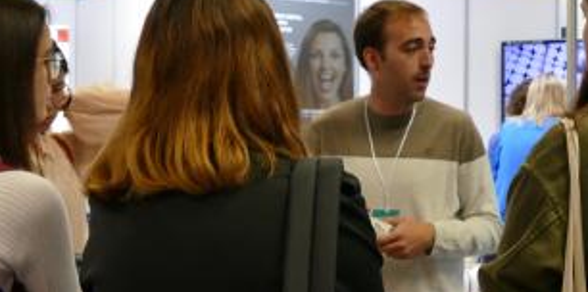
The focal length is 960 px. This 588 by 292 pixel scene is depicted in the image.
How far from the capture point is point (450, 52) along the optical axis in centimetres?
656

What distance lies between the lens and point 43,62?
4.52 feet

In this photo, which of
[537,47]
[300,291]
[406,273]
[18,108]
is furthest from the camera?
[537,47]

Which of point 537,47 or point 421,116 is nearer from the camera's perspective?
point 421,116

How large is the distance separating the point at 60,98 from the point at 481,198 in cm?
100

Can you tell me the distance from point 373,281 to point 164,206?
26 cm

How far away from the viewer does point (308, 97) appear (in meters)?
5.71

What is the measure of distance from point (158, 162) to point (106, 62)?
20.1 ft

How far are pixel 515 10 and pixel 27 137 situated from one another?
19.5ft

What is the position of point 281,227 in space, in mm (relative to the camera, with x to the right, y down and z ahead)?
(-13, 92, 1093)

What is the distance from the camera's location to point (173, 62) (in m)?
1.20

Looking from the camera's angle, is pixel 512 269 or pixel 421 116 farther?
pixel 421 116

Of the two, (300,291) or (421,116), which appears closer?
(300,291)

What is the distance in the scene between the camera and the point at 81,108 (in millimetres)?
2640

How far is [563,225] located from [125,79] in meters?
5.86

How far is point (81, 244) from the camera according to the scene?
2.51 metres

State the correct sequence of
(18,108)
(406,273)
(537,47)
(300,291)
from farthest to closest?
(537,47)
(406,273)
(18,108)
(300,291)

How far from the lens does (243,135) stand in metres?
1.16

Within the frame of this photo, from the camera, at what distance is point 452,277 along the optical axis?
2.23 m

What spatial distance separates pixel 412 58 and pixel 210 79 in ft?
3.80

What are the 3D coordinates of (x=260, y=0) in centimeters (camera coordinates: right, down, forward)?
(-4, -19, 124)

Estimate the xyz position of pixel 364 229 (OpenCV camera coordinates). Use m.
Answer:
(0.08, 0.10, 1.14)

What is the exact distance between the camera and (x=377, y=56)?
7.63 feet
